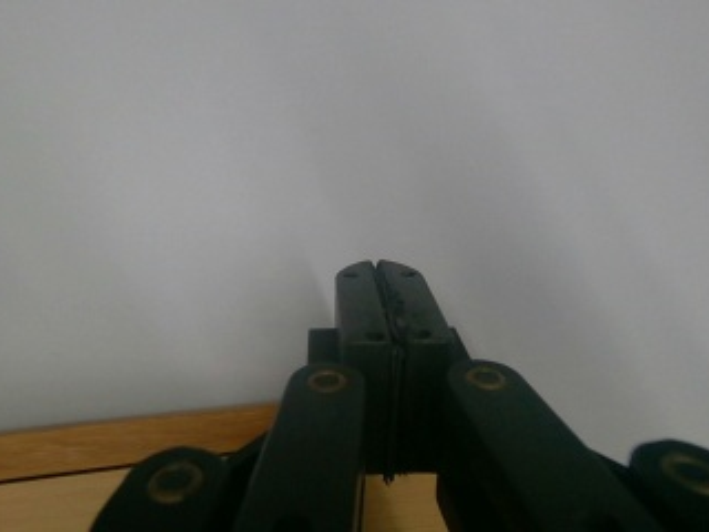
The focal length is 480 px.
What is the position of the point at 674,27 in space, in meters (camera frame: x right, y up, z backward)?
(0.113, 0.084, -0.174)

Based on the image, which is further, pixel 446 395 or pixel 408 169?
pixel 408 169

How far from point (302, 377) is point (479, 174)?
0.336 ft

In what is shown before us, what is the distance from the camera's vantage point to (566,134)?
0.157 m

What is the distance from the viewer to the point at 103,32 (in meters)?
0.140

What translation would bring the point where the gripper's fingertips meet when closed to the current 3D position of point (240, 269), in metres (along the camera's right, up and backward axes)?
(-0.035, 0.006, -0.019)

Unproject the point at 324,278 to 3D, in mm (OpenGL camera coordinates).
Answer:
(-9, -3, -135)

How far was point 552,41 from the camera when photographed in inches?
6.47

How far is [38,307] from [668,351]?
0.584 feet

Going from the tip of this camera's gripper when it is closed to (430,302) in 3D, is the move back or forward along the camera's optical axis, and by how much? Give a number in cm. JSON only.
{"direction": "back", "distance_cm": 2.6}

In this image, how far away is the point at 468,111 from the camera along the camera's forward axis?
0.503 ft

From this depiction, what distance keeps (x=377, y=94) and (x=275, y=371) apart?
3.50 inches

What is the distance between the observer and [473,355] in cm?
13.7

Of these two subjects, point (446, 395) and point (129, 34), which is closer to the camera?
point (446, 395)

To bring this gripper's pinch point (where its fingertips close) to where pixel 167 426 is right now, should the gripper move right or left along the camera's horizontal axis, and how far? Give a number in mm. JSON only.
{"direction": "left", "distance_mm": 39}

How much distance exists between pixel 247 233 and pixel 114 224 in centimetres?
3.6

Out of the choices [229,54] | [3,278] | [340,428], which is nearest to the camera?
[340,428]

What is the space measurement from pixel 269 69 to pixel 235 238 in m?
0.054

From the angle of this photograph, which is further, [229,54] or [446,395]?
[229,54]

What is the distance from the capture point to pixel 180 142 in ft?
0.447

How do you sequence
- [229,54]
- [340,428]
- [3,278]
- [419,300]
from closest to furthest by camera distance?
[340,428]
[419,300]
[3,278]
[229,54]

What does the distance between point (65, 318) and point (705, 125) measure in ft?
0.683

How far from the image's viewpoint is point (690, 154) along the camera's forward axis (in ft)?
0.536

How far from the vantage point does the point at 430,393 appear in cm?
7.6

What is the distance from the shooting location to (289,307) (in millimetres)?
132

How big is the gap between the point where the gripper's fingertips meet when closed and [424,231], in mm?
38

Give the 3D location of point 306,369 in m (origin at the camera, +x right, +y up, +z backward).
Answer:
(-0.007, -0.015, -0.072)
